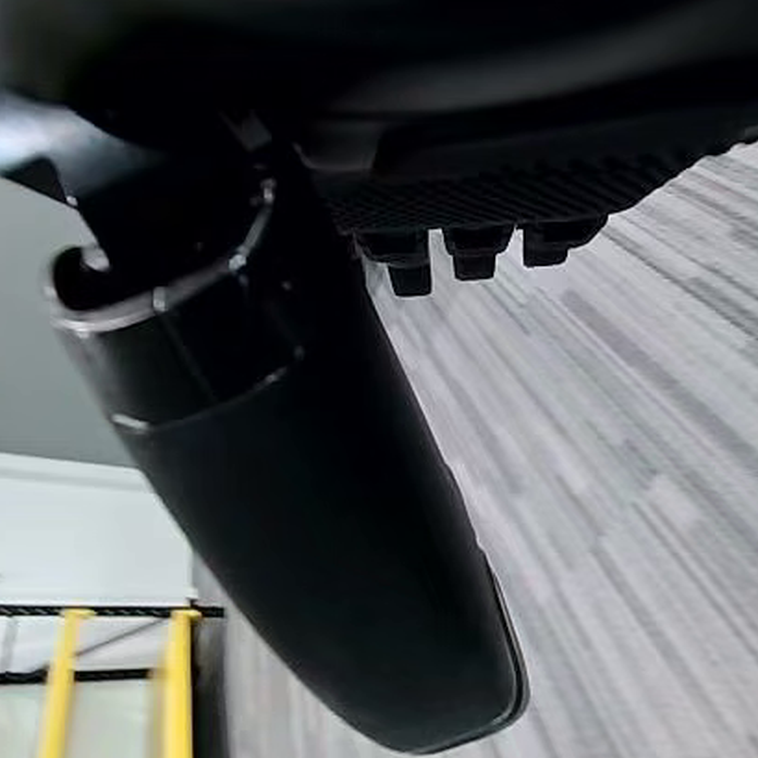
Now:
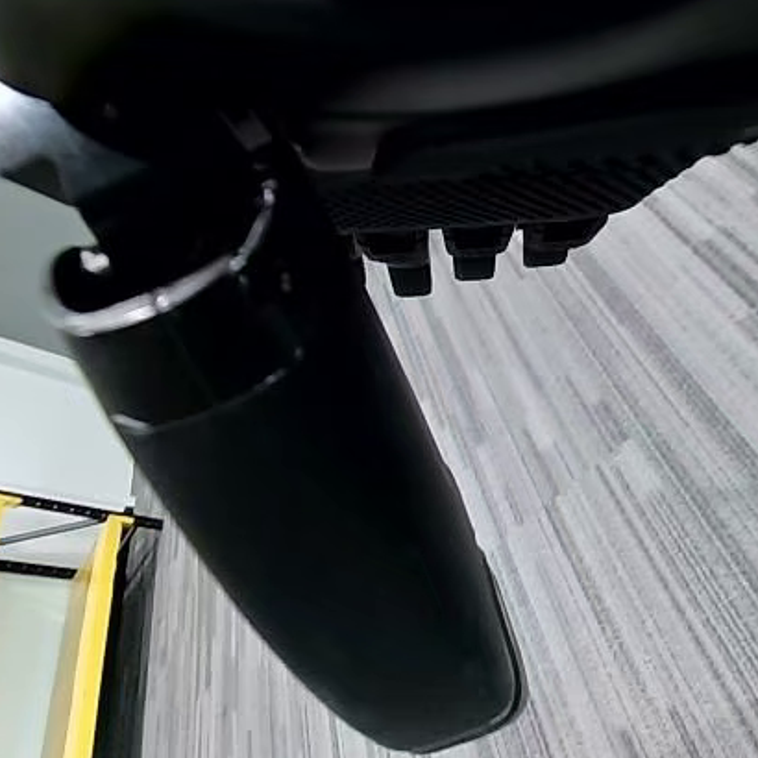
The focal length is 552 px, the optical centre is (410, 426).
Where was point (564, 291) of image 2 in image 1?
[570, 340]
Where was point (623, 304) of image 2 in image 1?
[629, 345]
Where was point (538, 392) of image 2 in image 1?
[565, 438]
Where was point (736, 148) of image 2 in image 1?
[705, 189]
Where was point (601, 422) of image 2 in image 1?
[630, 461]
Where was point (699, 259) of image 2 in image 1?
[691, 296]
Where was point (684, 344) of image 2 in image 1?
[694, 376]
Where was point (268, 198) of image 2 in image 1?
on the gripper
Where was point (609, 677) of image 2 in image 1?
[686, 711]
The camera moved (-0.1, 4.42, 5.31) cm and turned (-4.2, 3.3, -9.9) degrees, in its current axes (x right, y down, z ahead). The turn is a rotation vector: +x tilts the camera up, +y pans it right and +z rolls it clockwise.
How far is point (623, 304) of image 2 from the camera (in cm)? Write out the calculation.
Same point in image 1: (629, 345)
Lens distortion: small
Without the rotation = (629, 345) rotated by (4.2, -3.3, 9.9) degrees = (609, 342)
Shift in y = 342 - 304 = 38 px
Pixels from centre = 342 - 426 = -84 px
Depth = (focal length * move down - pixels from centre * move ahead) / shift = (552 * 4.42 - (-84) * 5.31) / 38 = (2439.84 - (-446.04)) / 38 = 2885.88 / 38 = 75.9 cm
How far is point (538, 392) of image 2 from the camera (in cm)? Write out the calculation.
Same point in image 1: (565, 438)
Lens distortion: small
Without the rotation = (565, 438) rotated by (4.2, -3.3, 9.9) degrees = (530, 421)
Shift in y = 421 - 392 = 29 px
Pixels from centre = 421 - 426 = -5 px
Depth = (focal length * move down - pixels from centre * move ahead) / shift = (552 * 4.42 - (-5) * 5.31) / 29 = (2439.84 - (-26.55)) / 29 = 2466.39 / 29 = 85.0 cm
